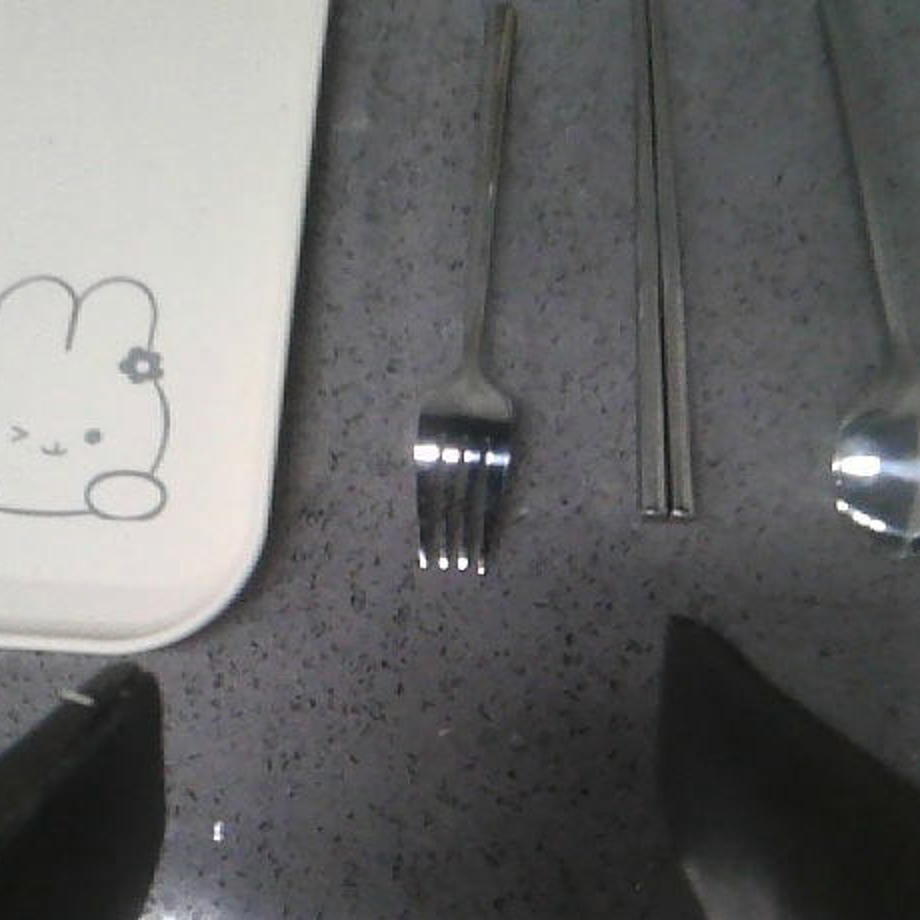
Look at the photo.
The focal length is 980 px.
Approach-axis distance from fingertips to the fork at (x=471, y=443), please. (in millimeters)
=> 143 millimeters
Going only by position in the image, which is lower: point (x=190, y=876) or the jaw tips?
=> point (x=190, y=876)
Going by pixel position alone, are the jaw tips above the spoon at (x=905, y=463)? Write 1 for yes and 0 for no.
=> 0
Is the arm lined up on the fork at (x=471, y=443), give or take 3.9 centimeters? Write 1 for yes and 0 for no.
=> 1
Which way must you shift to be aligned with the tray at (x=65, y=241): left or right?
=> left
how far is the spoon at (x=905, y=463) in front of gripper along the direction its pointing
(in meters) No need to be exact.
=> 0.14 meters
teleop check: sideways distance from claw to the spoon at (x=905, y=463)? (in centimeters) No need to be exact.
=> right by 12 centimeters
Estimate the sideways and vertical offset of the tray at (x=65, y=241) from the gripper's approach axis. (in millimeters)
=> left by 99 millimeters, up by 29 millimeters
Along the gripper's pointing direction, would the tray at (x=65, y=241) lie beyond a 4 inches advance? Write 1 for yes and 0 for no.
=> 1
